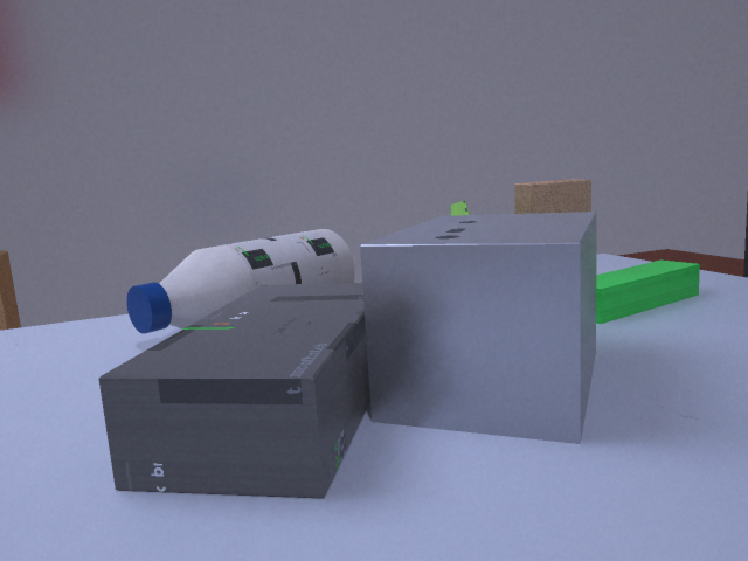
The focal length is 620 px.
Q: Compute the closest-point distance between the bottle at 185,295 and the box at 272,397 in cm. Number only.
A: 3.5
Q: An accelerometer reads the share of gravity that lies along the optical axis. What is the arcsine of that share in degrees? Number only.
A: 11
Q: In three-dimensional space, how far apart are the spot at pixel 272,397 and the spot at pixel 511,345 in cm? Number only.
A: 9.3
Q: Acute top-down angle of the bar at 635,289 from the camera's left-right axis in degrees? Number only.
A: 33
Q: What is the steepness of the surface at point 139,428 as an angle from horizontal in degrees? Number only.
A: 90
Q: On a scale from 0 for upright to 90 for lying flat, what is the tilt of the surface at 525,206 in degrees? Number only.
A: 0
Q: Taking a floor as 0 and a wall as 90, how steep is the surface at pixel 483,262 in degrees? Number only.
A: 90
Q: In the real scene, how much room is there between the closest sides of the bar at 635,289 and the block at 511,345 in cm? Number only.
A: 5.8
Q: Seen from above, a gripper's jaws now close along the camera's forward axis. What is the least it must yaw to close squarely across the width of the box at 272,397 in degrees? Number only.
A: 80
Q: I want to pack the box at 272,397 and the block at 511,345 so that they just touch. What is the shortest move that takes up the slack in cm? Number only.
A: 0.5
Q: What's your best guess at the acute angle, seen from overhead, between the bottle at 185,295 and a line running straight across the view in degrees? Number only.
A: 49
